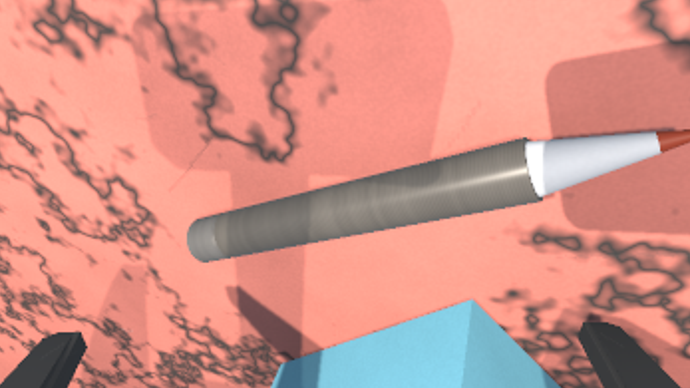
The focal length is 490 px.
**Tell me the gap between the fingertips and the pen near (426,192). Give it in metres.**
approximately 0.034 m

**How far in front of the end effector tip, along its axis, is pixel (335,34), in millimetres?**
approximately 17 mm

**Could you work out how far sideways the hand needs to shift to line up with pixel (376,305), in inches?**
right by 0.4 in

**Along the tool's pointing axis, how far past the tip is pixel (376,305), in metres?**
approximately 0.020 m

